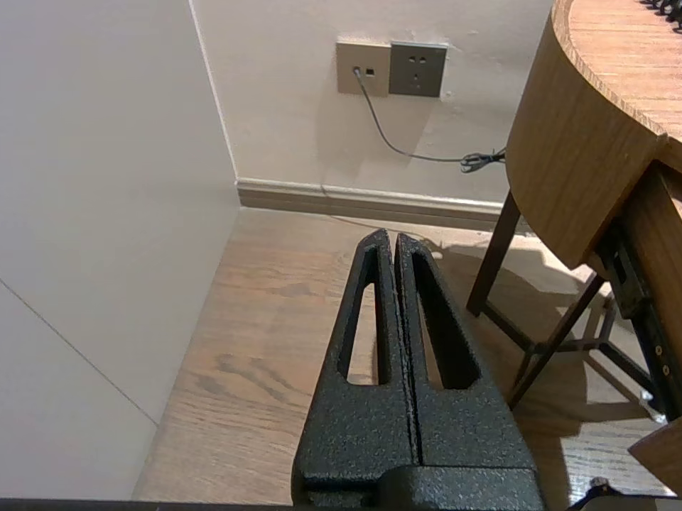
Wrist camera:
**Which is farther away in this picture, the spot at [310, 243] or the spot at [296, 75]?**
The spot at [310, 243] is the farther one.

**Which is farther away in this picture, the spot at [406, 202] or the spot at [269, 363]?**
The spot at [406, 202] is the farther one.

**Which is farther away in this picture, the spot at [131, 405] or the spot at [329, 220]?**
The spot at [329, 220] is the farther one.

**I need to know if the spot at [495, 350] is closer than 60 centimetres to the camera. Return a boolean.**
False

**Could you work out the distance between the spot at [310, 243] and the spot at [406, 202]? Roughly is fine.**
roughly 21 centimetres

